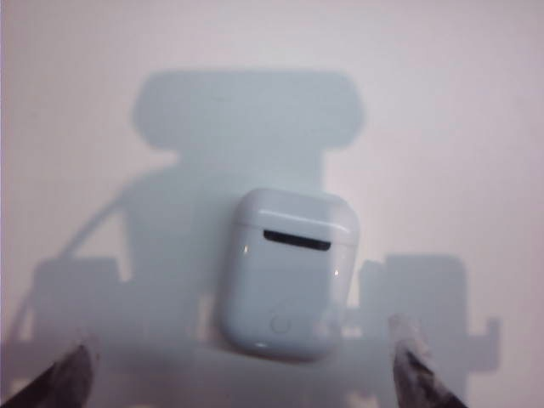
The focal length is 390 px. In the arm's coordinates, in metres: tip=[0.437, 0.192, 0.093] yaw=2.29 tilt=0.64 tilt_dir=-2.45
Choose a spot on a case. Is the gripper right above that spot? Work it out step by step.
Case: pixel (289, 272)
Going straight down, the gripper lands at: (248, 327)
Error right in the picture: about 0.012 m
Error up in the picture: about 0.017 m
Picture right, in the arm's axes = (cos(yaw), sin(yaw)) = (cos(2.29), sin(2.29)) = (-0.659, 0.752)
Picture up, in the arm's axes = (-sin(yaw), cos(yaw)) = (-0.752, -0.659)
Move = error right * picture right + error up * picture up = 0.012 * (-0.659, 0.752) + 0.017 * (-0.752, -0.659) = (-0.021, -0.002) m
Target = tip + move = (0.437, 0.192) + (-0.021, -0.002) = (0.416, 0.190) m
Length of the move = sqrt((-0.021)^2 + (-0.002)^2) = 0.021 m
Lined up (within 0.02 m)? 0.021 >= 0.02, so no
